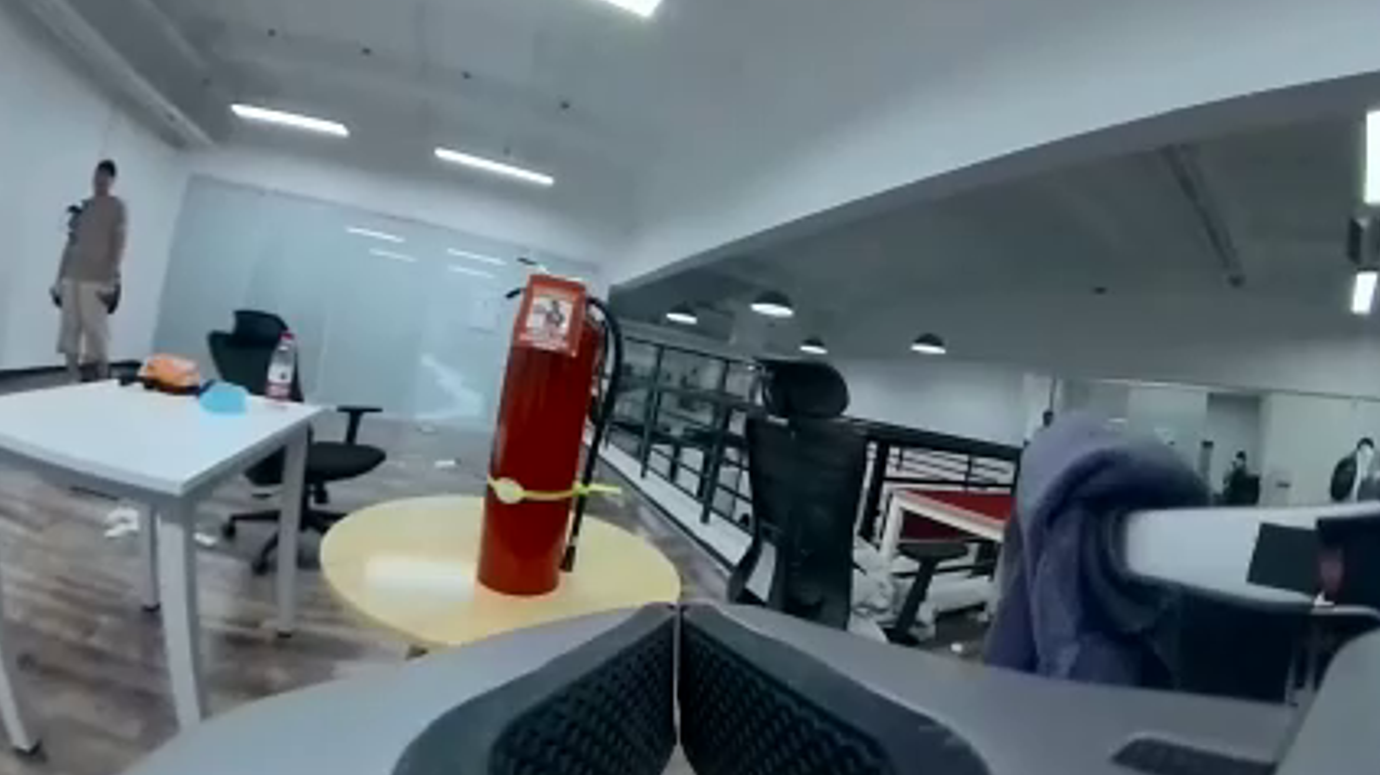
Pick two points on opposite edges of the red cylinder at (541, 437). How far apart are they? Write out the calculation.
Real size ≈ 11.8 cm
Edge pixels: (498, 430), (579, 443)
Size in the image = sqrt((579 - 498)^2 + (443 - 430)^2) = 82 px
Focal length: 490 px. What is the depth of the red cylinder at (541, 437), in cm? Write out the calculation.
Distance from the camera = focal length * real size / size in the image = 490 * 11.8 / 82 = 70.5 cm
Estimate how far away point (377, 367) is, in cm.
527.0
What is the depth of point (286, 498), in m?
1.282
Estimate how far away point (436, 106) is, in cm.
489.1
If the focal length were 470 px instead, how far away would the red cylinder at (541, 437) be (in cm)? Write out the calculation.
Distance from the camera = focal length * real size / size in the image = 470 * 11.8 / 82 = 67.6 cm
